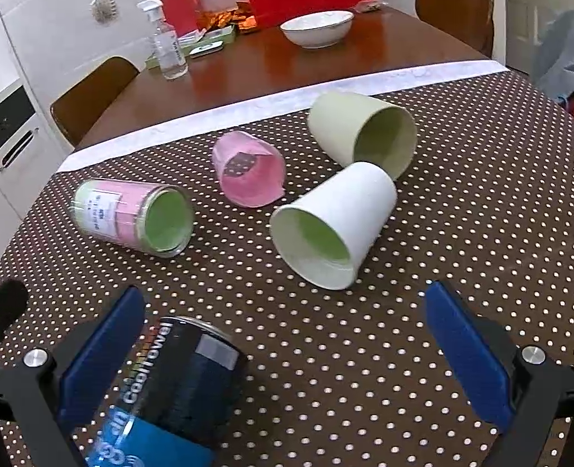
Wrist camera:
Which is the more faraway one, the surface at (544,8) or the surface at (202,128)?
The surface at (544,8)
Please tell me whether the surface at (121,223) or the surface at (61,271) is farther from the camera.
The surface at (61,271)
From the camera's viewpoint, is the surface at (222,36) closer in than the surface at (98,287)?
No
the surface at (130,431) further than 0.07 m from cam
Yes
how far away is the surface at (61,271) from the surface at (544,8)
In meters, please.
2.566 m
